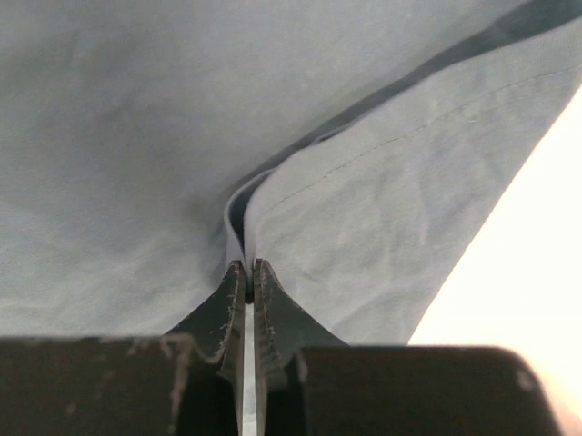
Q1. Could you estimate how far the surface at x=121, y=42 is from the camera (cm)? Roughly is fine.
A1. I'd estimate 12 cm.

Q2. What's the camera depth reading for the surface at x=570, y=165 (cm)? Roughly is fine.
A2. 18 cm.

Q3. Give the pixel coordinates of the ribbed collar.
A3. I can't spot any ribbed collar.

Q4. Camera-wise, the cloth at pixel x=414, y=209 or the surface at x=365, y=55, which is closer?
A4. Pretty sure it's the surface at x=365, y=55.

